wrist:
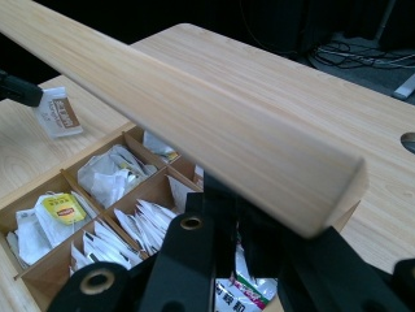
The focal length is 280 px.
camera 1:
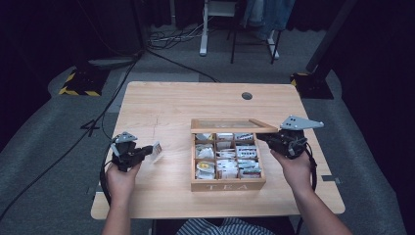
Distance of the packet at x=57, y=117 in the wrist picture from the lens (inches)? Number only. 14.6
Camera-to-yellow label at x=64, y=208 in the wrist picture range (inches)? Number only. 9.6
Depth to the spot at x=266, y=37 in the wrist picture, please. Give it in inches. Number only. 69.1
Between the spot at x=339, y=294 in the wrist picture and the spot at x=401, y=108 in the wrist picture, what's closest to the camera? spot at x=339, y=294 in the wrist picture
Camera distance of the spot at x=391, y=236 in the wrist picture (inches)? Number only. 11.2
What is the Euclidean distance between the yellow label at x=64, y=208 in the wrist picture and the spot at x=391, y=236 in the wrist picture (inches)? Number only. 12.5
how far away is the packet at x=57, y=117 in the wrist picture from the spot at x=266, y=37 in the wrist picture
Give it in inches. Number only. 64.9
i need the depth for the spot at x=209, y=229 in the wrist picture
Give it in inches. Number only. 2.7
